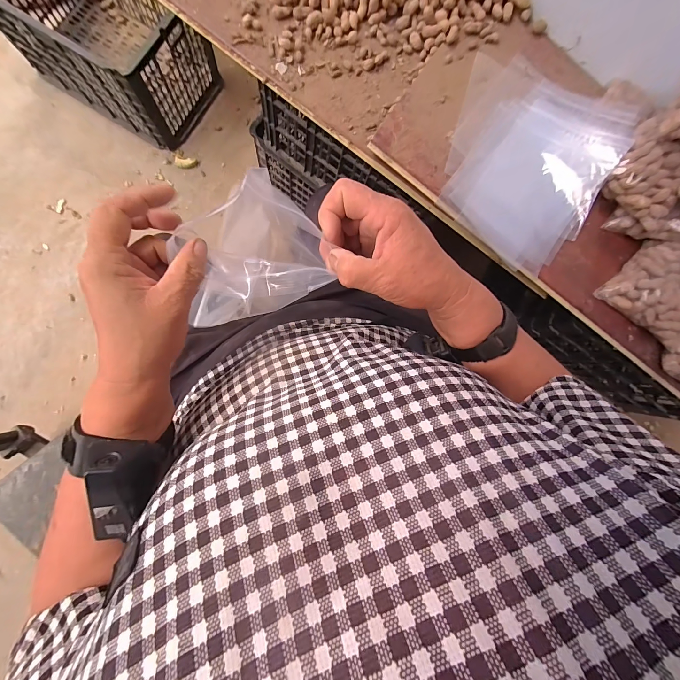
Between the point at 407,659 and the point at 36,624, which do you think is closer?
the point at 407,659

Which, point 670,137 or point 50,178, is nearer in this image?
point 670,137

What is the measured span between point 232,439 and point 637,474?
0.247 metres

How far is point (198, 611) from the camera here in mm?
137

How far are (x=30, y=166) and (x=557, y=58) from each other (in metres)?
1.447

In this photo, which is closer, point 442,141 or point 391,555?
point 391,555

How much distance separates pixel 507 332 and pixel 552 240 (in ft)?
1.212

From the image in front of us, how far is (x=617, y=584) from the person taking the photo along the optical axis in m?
0.123

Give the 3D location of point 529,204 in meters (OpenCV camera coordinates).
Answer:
(0.327, -0.234, 0.506)

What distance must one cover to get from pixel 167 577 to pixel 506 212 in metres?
0.616

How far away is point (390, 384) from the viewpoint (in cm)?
20.4

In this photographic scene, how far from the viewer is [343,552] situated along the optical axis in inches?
5.68

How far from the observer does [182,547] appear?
155 millimetres

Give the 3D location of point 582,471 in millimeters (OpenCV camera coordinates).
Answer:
(134, 73, 162)

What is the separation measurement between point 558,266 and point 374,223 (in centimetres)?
46.2

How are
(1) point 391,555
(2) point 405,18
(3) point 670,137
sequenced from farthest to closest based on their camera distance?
1. (2) point 405,18
2. (3) point 670,137
3. (1) point 391,555

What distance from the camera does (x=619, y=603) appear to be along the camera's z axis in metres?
0.119

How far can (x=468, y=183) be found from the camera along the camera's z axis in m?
0.489

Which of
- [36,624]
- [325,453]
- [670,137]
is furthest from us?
[670,137]

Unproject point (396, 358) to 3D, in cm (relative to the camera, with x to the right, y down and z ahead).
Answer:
(4.5, 1.5, 23.3)

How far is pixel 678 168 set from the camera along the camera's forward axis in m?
0.457

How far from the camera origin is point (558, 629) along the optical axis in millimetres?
112

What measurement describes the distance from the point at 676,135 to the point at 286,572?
748 mm
